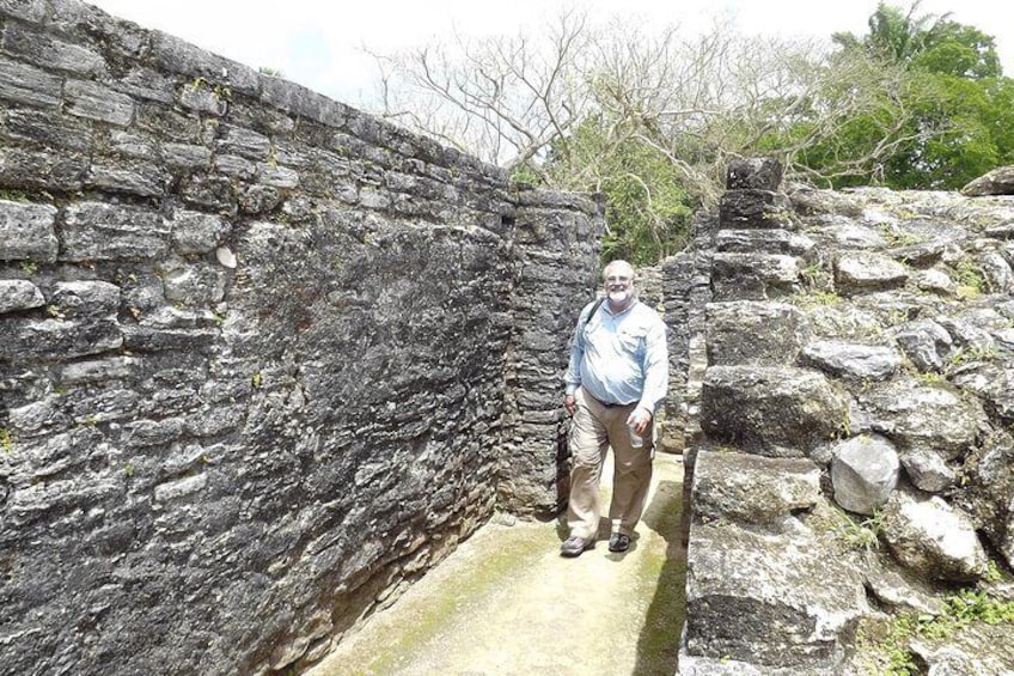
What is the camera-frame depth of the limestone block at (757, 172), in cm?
342.4
